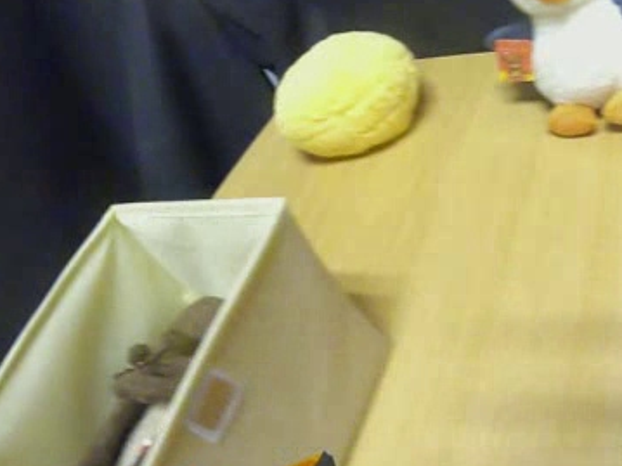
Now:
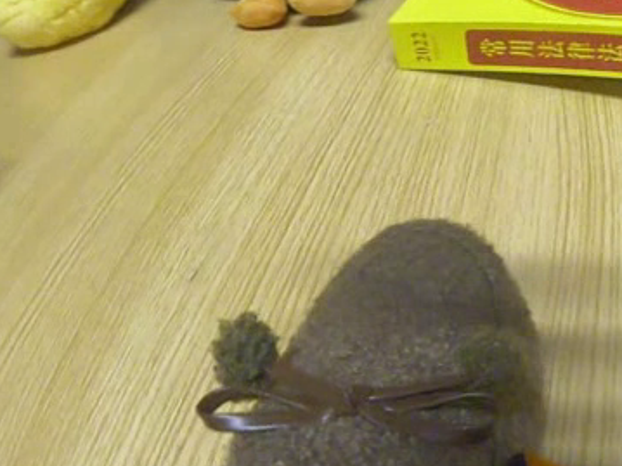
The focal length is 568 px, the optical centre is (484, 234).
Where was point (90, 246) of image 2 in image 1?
[539, 344]
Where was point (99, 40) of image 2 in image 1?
[406, 147]
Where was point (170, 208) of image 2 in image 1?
[598, 308]
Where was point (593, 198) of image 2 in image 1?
out of view
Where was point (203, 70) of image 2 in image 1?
[548, 180]
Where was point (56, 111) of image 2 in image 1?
[410, 223]
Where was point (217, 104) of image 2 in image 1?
[585, 214]
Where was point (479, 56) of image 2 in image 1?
out of view
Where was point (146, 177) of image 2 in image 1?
[559, 283]
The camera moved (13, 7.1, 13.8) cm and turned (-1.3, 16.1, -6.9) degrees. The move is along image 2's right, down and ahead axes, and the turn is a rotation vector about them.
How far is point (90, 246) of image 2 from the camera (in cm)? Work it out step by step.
Match in image 1: (539, 344)
Lens distortion: too large to triangulate
Depth ≈ 25.5 cm
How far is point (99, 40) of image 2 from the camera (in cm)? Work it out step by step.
Match in image 1: (406, 147)
Lens distortion: too large to triangulate
Depth ≈ 42.0 cm
